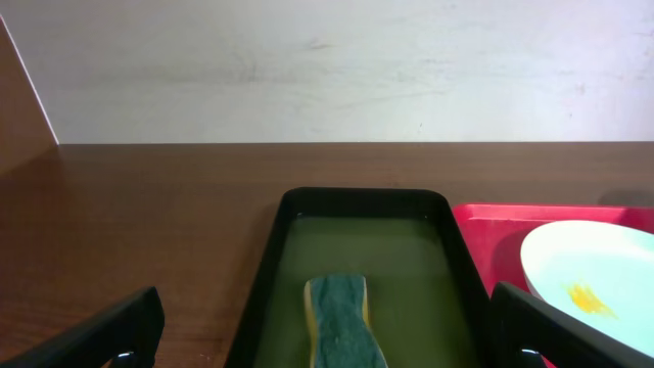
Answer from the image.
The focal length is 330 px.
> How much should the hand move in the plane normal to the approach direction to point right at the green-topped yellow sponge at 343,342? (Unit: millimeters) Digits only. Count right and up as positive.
(12, -133)
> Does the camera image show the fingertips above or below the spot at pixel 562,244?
below
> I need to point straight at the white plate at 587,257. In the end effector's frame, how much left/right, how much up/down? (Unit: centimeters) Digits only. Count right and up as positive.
(26.9, -14.5)
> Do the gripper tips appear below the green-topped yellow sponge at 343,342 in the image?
no
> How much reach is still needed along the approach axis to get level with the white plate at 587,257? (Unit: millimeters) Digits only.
203
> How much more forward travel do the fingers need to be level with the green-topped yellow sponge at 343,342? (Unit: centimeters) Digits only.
9.1
